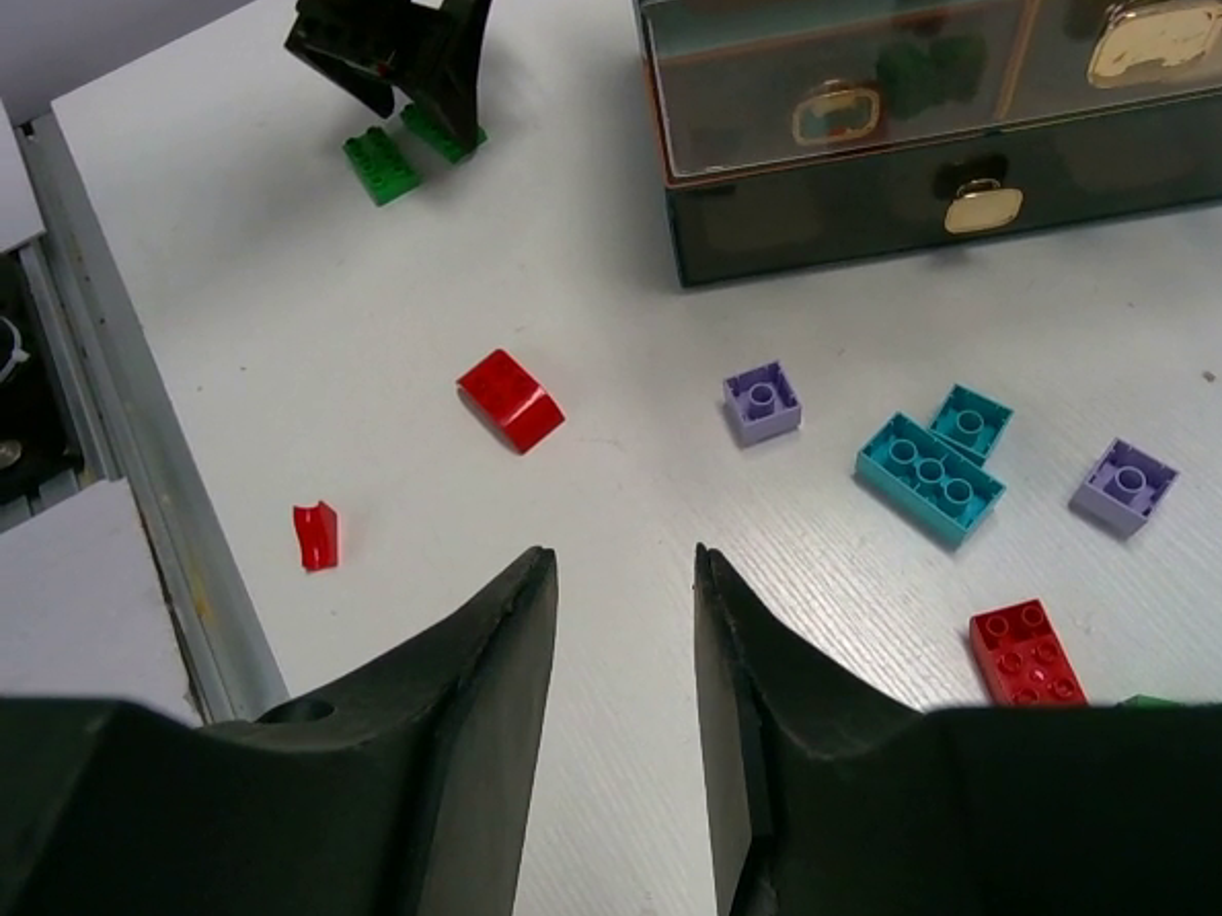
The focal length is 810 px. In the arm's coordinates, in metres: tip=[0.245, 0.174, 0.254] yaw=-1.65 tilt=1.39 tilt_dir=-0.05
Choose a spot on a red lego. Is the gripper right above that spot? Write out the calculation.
Red lego: pixel (1015, 641)
Spot straight below the gripper: (702, 771)
Gap right in the image ≈ 0.140 m
Gap up in the image ≈ 0.051 m
Image right, in the arm's axes = (cos(yaw), sin(yaw)) = (cos(-1.65), sin(-1.65)) = (-0.079, -0.997)
Image up, in the arm's axes = (-sin(yaw), cos(yaw)) = (0.997, -0.079)
Move = gap right · image right + gap up · image up = 0.140 · (-0.079, -0.997) + 0.051 · (0.997, -0.079) = (0.040, -0.144) m
Goal = tip + move = (0.245, 0.174) + (0.040, -0.144) = (0.285, 0.030) m
Distance to move = √(0.040² + (-0.144)²) = 0.149 m
Lined up (within 0.02 m)? 0.149 ≥ 0.02, so no
